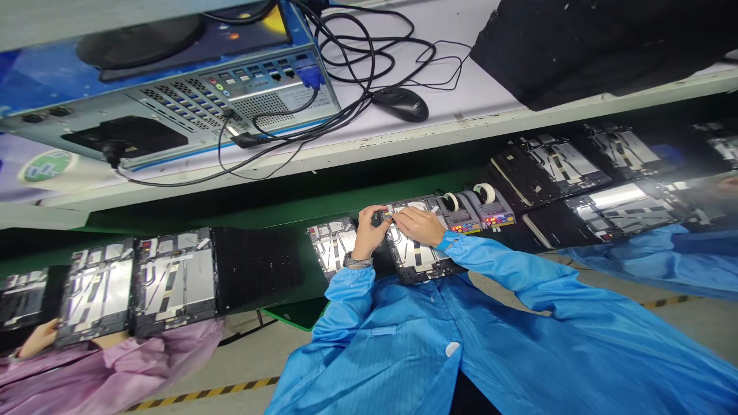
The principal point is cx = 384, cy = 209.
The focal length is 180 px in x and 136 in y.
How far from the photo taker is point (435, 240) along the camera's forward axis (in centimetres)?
37.3

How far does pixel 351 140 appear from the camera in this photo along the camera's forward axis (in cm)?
33.3

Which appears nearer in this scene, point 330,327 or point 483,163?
point 330,327

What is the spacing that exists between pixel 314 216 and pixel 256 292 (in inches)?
15.24

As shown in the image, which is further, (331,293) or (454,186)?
(454,186)

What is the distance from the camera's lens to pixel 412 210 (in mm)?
384

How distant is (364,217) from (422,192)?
0.404 metres

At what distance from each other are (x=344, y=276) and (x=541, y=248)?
66.5 cm

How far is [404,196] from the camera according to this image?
764mm

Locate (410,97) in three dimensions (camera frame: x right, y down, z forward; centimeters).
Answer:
(4.5, -26.1, 31.7)

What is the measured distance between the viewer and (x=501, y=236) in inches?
27.26

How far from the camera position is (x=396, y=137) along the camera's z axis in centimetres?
33.1

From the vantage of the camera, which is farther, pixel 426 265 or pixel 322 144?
pixel 426 265

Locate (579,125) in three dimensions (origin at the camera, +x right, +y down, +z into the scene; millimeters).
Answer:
(552, -317, 514)

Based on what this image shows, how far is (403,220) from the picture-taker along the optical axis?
1.251ft

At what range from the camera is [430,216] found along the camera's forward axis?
37.2 cm

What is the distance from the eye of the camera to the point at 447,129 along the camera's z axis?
33.4 centimetres

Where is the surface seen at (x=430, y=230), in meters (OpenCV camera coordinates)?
(0.088, 0.057, 0.357)

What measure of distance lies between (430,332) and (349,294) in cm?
17.4

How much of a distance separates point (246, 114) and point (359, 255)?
39.6cm

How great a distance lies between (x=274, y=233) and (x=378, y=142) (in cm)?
54.7

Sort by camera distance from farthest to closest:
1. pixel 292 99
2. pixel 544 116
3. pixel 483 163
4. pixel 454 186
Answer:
pixel 454 186 > pixel 483 163 > pixel 544 116 > pixel 292 99

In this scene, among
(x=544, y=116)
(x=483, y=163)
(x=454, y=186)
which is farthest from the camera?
(x=454, y=186)
